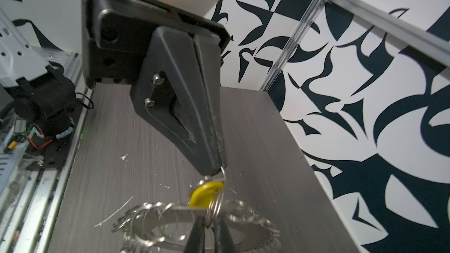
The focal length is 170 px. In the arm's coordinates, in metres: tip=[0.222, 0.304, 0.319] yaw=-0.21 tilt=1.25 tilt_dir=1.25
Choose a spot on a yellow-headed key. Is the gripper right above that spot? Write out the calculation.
Yellow-headed key: pixel (205, 193)
Going straight down, the gripper lands: below the image
Offset right in the image ≈ -0.003 m
Offset up in the image ≈ 0.017 m
Image right, in the arm's axes = (cos(yaw), sin(yaw)) = (cos(-0.21), sin(-0.21)) = (0.978, -0.208)
Image up, in the arm's axes = (-sin(yaw), cos(yaw)) = (0.208, 0.978)
Move = offset right * image right + offset up * image up = -0.003 * (0.978, -0.208) + 0.017 * (0.208, 0.978) = (0.001, 0.017) m
Target = tip + move = (0.222, 0.304) + (0.001, 0.017) = (0.223, 0.321) m
Distance to move = sqrt(0.001^2 + 0.017^2) = 0.017 m
Lined up (within 0.02 m)? 0.017 < 0.02, so yes
